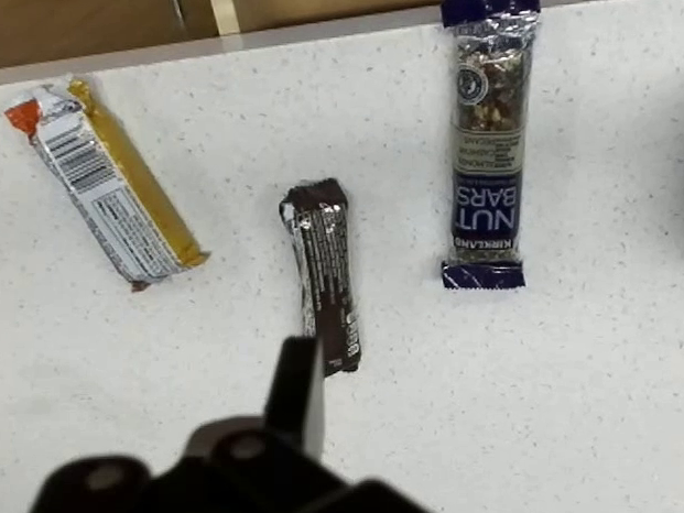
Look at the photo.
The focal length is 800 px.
Input: Distance of the spot at pixel <400, 41> relative to the spot at pixel <511, 13>? Answer in cm.
Output: 5.6
Input: Work out how far the spot at pixel <61, 157> is from the camera's viewpoint. Answer in cm.
Output: 42.3
Input: Could you figure out which of the spot at pixel <429, 298> and the spot at pixel <51, 388> is farther away?
Output: spot at pixel <51, 388>
Input: Of the spot at pixel <400, 41> and the spot at pixel <212, 336>, which one is farther from the camera?
Output: spot at pixel <212, 336>
